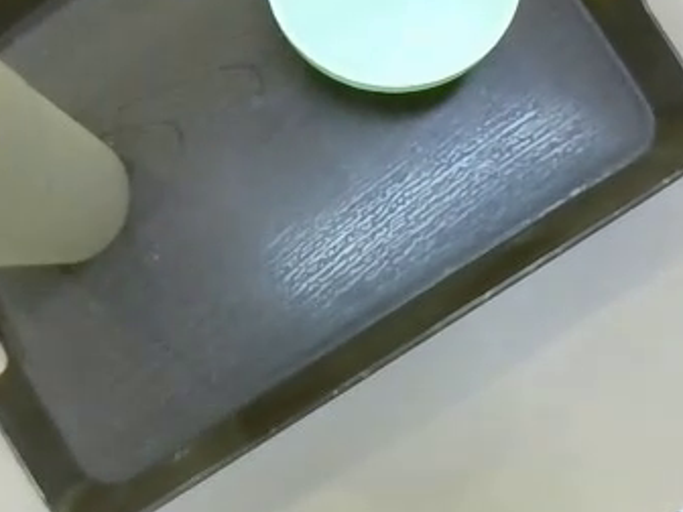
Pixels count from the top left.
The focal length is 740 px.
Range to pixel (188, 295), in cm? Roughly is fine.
36 cm

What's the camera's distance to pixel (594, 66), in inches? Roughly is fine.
14 in

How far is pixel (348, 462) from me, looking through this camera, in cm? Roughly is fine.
36 cm

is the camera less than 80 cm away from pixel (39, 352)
Yes

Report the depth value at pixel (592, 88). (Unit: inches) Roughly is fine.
14 in

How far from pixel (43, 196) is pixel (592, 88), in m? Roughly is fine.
0.27 m

